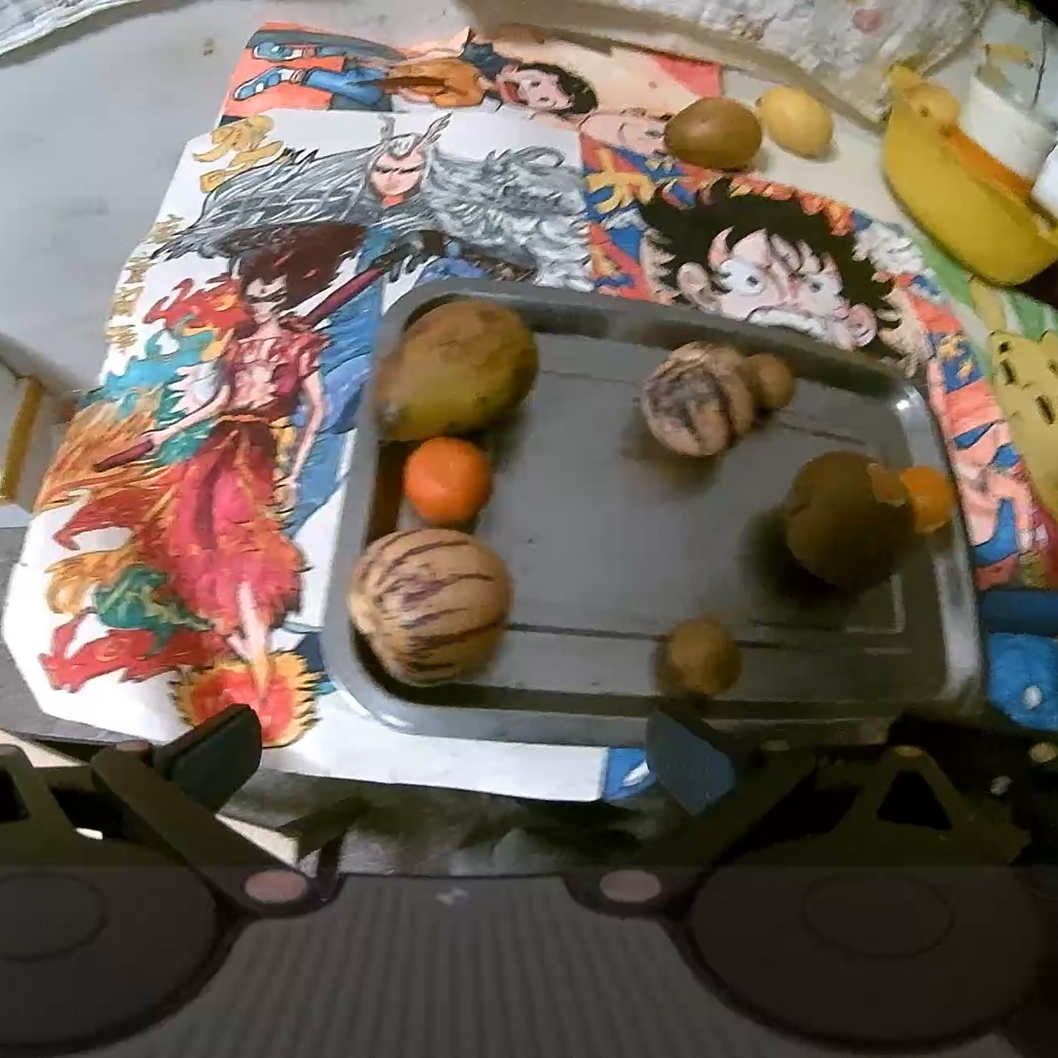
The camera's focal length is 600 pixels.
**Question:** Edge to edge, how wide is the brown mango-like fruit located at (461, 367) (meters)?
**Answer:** About 0.064 m, judging by the image.

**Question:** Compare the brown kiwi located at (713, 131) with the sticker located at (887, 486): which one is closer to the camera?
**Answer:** The closer one is the sticker.

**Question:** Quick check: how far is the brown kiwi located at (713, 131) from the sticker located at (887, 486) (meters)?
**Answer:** 0.263 m

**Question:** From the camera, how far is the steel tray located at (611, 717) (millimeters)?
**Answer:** The depth is 211 mm.

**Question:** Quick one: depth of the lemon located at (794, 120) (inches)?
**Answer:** Looks like 12.1 in.

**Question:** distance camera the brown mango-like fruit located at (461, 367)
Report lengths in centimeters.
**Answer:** Close to 21.1 cm.

